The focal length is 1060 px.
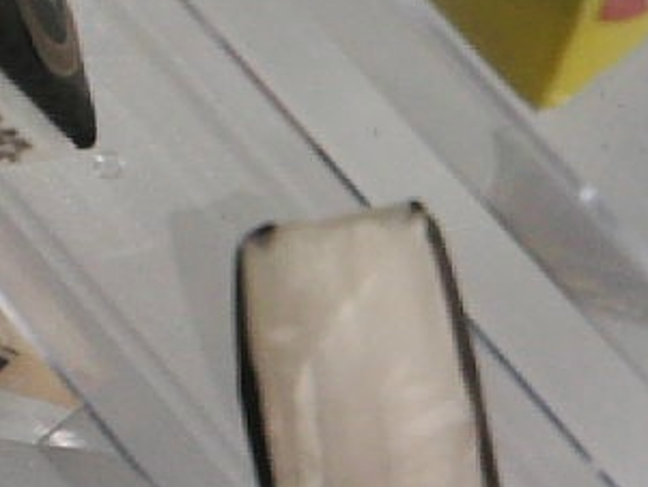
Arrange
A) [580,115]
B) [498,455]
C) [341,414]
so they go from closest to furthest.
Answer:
[341,414] → [498,455] → [580,115]

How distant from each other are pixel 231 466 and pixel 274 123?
87 millimetres

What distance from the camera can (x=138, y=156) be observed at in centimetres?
27.3

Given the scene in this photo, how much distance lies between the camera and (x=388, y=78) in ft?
0.914

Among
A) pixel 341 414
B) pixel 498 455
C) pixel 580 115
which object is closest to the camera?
pixel 341 414

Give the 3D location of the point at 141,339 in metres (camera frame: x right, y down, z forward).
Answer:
(-0.045, 0.024, 0.262)

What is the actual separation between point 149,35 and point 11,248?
6.5 centimetres

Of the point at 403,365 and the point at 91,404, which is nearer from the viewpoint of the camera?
the point at 403,365

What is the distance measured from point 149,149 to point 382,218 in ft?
0.580

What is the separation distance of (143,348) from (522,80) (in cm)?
16.2

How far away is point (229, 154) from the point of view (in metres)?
0.273

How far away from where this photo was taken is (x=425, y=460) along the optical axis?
98mm

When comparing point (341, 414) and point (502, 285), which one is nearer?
point (341, 414)

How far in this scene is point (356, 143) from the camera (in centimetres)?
27.4

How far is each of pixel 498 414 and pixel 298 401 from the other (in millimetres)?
167

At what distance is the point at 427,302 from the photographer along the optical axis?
10.2 centimetres

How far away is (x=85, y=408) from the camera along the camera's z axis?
0.850 ft

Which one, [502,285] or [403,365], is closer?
[403,365]

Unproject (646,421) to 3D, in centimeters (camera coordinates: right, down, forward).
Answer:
(8.0, 4.4, 25.7)

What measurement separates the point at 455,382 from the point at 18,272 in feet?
0.615

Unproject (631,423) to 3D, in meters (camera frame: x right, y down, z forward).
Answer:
(0.076, 0.044, 0.257)

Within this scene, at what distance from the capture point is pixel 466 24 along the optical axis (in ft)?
0.404

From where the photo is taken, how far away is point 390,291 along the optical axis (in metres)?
0.102
